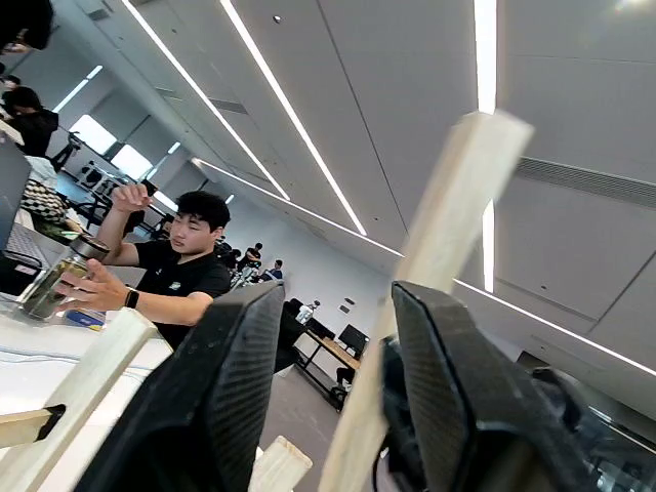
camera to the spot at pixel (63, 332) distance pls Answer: about 25.6 in
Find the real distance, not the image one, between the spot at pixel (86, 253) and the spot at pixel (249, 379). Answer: about 30.4 in
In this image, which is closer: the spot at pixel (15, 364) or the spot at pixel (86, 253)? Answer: the spot at pixel (15, 364)
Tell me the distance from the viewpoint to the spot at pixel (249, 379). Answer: about 2.7 in
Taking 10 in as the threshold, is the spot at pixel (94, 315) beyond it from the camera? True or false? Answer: true
